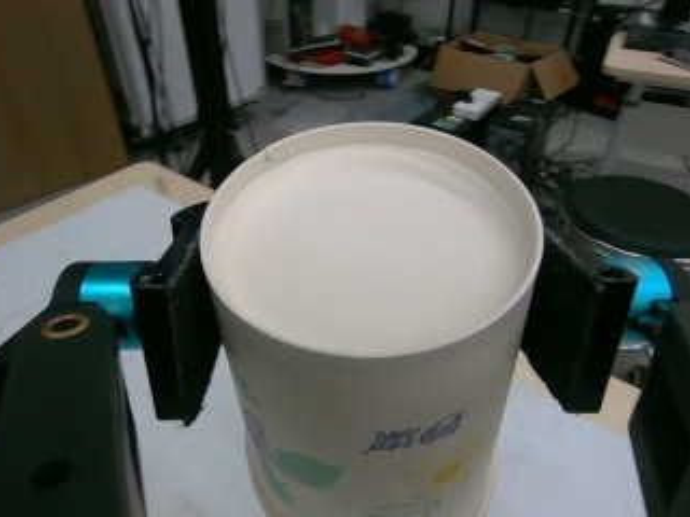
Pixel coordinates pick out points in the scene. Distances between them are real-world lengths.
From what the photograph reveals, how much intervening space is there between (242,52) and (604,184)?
6.217ft

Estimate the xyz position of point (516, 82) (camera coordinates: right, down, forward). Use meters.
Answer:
(0.835, -0.860, 2.318)

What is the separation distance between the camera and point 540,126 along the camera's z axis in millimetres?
1636

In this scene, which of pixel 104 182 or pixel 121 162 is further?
pixel 121 162

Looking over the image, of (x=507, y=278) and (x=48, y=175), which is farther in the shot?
(x=48, y=175)

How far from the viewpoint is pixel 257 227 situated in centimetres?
8.9

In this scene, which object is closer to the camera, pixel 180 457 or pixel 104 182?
pixel 180 457

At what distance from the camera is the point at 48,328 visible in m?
0.07

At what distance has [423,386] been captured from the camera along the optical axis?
0.235 feet

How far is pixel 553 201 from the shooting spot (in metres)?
1.87

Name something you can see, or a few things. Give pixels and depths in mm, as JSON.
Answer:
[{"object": "paper cup", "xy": [369, 313], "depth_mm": 75}]

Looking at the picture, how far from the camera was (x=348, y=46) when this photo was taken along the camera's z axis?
9.392 feet

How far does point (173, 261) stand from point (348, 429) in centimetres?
4.1

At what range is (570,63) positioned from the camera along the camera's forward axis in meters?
2.54

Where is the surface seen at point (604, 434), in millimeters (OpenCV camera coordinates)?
(204, 138, 376)

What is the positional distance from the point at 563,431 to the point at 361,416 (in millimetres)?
364

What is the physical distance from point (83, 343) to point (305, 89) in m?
2.97

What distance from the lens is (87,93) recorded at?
1740 mm
